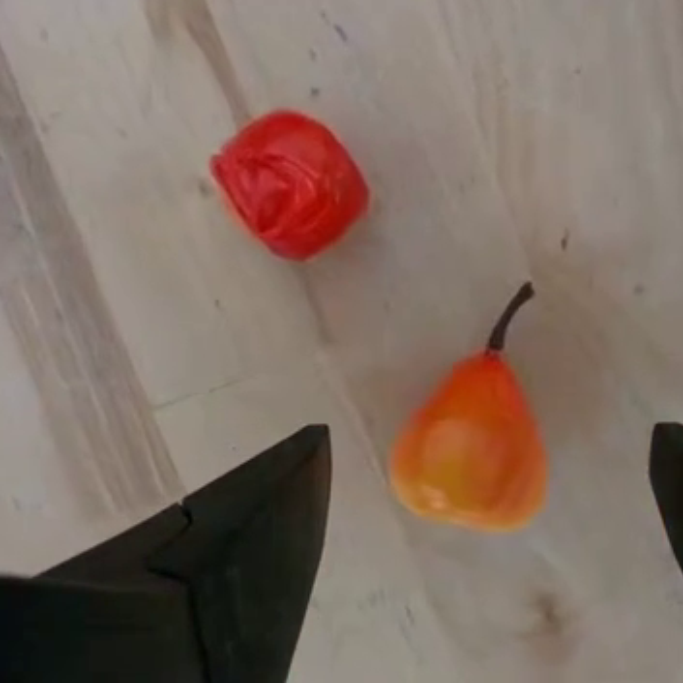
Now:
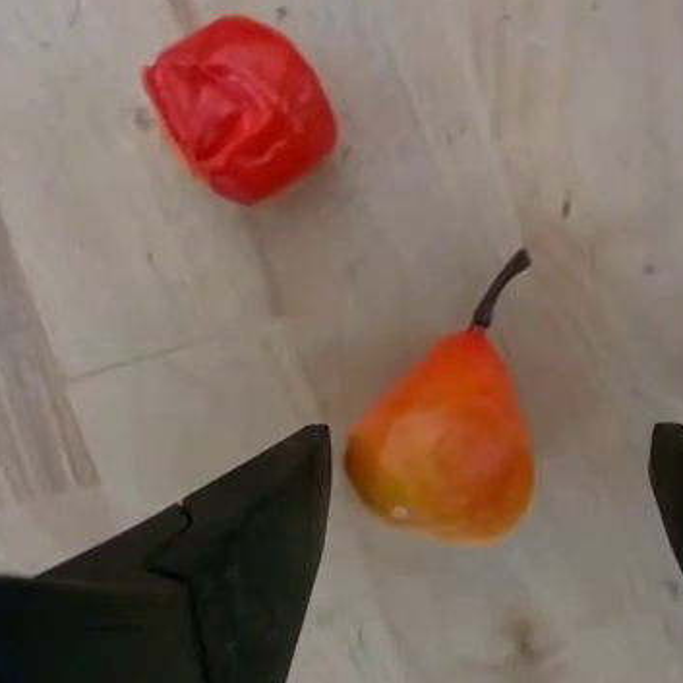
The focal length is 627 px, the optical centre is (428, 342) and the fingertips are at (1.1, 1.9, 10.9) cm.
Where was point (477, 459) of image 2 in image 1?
[497, 460]
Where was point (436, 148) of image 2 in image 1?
[451, 196]
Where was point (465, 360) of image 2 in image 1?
[483, 378]
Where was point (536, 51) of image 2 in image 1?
[531, 110]
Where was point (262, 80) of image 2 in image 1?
[306, 162]
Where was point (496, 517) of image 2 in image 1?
[516, 507]
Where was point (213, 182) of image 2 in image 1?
[271, 246]
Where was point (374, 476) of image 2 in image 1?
[413, 477]
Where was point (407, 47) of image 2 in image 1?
[421, 114]
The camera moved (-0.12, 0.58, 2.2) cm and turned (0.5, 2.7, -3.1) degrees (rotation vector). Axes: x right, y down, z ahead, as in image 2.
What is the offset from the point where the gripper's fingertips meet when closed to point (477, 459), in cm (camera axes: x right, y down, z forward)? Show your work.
In image 1: (497, 460)
Lens distortion: small
Corrected for the turn = (497, 460) rotated by (-0.5, -2.7, 3.1) degrees = (461, 468)
Parallax in x = 461 - 477 = -16 px
Pixels from centre = 461 - 428 = 33 px
Depth = (focal length × move right - pixels from centre × move ahead) / parallax = (627 × (-0.12) - 33 × 2.2) / (-16) = (-75.24 - 72.6) / (-16) = -147.84 / (-16) = 9.2 cm
Right of the camera = (x - centre x) × depth / focal length = (477 - 428) × 9.2 / 627 = 0.7 cm
Down from the camera = (y - centre y) × depth / focal length = (459 - 342) × 9.2 / 627 = 1.7 cm
Offset = (right, down, depth) - fingertips = (0.7, 1.7, 9.2) - (1.1, 1.9, 10.9) = (-0.4, -0.2, -1.7) cm
Between the fingers? yes
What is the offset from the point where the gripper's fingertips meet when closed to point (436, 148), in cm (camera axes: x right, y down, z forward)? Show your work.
In image 1: (451, 196)
Lens distortion: small
Corrected for the turn = (451, 196) rotated by (-0.5, -2.7, 3.1) degrees = (429, 203)
Parallax in y = 203 - 148 = 55 px
Pixels from centre = 203 - 342 = -139 px
Depth = (focal length × move down - pixels from centre × move ahead) / parallax = (627 × 0.58 - (-139) × 2.2) / 55 = (363.66 - (-305.8)) / 55 = 669.46 / 55 = 12.2 cm
Right of the camera = (x - centre x) × depth / focal length = (436 - 428) × 12.2 / 627 = 0.2 cm
Down from the camera = (y - centre y) × depth / focal length = (148 - 342) × 12.2 / 627 = -3.8 cm
Offset = (right, down, depth) - fingertips = (0.2, -3.8, 12.2) - (1.1, 1.9, 10.9) = (-0.9, -5.7, 1.3) cm
Between the fingers? no
